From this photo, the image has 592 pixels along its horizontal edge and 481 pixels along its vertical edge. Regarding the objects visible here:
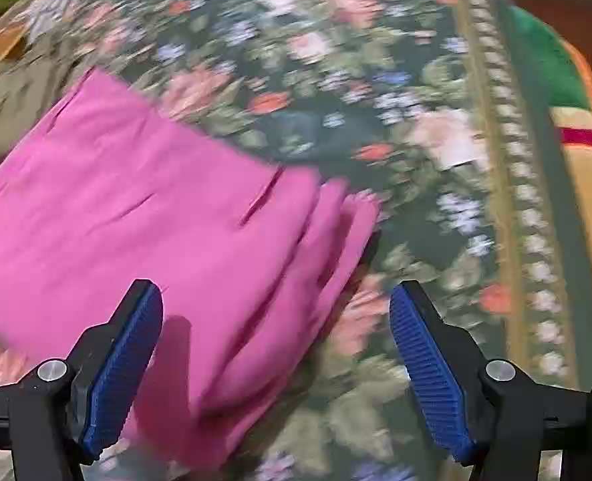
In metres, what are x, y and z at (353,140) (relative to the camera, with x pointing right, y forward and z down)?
(0.039, 0.271, -0.067)

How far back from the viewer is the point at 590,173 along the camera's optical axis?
245mm

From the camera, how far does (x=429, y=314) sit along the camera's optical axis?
4.04 inches

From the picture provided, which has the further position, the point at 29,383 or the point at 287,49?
the point at 287,49

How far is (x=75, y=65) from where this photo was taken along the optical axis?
422 mm

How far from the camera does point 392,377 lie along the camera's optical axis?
0.587ft

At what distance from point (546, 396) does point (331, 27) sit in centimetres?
33.2

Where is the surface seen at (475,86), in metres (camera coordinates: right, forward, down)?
(0.142, 0.284, -0.115)

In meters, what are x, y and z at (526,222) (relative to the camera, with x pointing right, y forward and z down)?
(0.141, 0.225, -0.007)

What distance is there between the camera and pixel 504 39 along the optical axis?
11.59 inches

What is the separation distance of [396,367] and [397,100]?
0.19 metres

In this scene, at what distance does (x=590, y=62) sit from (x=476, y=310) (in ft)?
4.46

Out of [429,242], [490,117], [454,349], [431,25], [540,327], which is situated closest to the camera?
[454,349]

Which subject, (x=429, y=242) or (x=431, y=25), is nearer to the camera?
(x=429, y=242)

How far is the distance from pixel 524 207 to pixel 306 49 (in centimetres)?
21.2

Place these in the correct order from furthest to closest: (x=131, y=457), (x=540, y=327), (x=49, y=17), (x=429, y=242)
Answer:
(x=49, y=17)
(x=429, y=242)
(x=540, y=327)
(x=131, y=457)

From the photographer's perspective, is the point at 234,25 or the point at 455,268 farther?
the point at 234,25

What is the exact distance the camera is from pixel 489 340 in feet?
0.63

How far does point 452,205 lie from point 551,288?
80 mm

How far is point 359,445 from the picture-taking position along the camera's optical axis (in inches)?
6.15

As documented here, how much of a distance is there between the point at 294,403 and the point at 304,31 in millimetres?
294

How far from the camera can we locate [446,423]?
0.245 feet

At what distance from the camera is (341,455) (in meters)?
0.15
